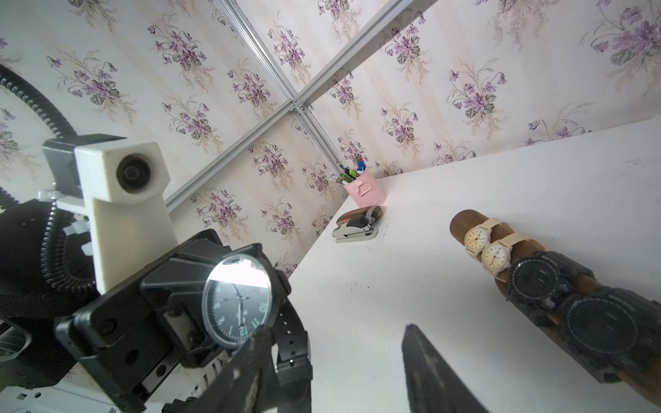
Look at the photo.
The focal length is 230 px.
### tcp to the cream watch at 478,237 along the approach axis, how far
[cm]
19.9 cm.

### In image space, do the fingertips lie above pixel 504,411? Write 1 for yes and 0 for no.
1.

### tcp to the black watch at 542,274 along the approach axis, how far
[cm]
11.4 cm.

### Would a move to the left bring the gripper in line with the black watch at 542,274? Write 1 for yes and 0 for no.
0

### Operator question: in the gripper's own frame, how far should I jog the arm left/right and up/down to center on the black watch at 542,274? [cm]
Go 20.5 cm right and 7.1 cm down.

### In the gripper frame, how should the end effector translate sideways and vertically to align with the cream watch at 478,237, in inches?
It's 7.6 in right and 3.4 in down.

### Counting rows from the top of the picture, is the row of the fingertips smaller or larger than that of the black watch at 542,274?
The row number is larger for the fingertips.

